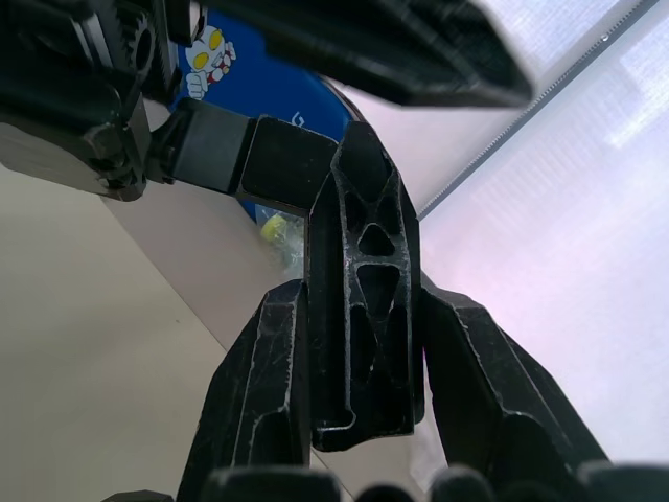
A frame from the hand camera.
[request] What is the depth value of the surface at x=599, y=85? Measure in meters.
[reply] Close to 0.757 m.
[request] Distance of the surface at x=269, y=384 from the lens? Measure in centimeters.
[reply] Roughly 6.3 cm.
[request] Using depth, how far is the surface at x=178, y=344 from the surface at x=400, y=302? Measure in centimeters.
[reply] 27.9 cm or so.
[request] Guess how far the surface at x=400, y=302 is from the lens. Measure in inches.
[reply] Estimated at 3.6 in.
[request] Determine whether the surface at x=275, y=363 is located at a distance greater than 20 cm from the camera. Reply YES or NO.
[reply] NO
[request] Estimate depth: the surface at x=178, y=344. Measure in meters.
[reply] About 0.324 m.
